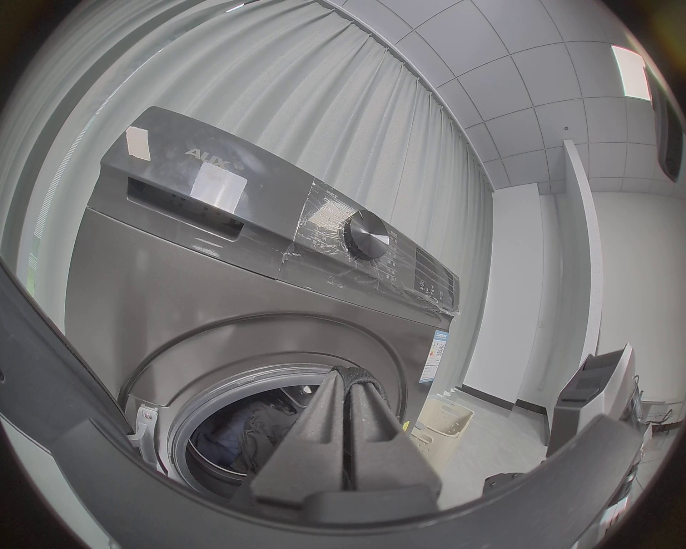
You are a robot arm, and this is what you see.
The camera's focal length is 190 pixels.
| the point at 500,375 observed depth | 157.0 cm. |
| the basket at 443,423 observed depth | 73.5 cm. |
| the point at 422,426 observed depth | 53.5 cm. |
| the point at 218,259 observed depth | 14.4 cm. |
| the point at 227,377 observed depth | 15.7 cm. |
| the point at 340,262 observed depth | 20.0 cm. |
